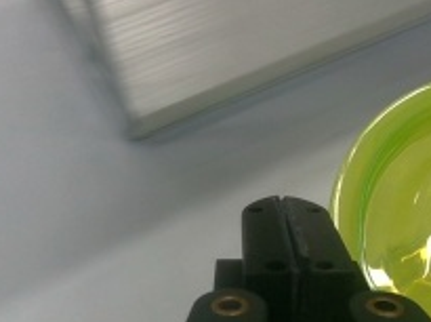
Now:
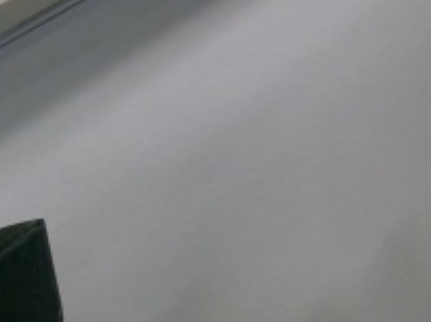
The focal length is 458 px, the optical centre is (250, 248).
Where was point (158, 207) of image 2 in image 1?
hidden
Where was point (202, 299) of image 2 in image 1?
out of view
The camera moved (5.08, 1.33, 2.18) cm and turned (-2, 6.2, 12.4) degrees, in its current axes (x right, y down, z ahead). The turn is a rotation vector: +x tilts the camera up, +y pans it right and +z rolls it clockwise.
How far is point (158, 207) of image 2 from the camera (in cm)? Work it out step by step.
Same point in image 1: hidden, so can't triangulate
Estimated depth ≈ 14.3 cm
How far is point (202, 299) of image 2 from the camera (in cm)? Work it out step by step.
Same point in image 1: out of view, so can't triangulate
Estimated depth ≈ 12.9 cm
